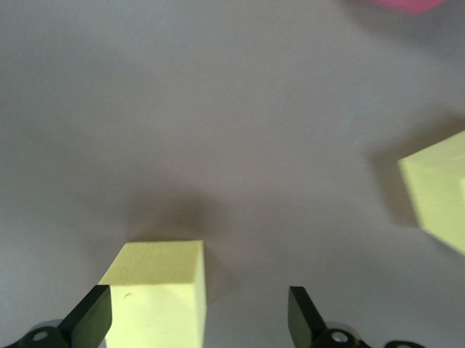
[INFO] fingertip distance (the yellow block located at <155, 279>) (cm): 3.3
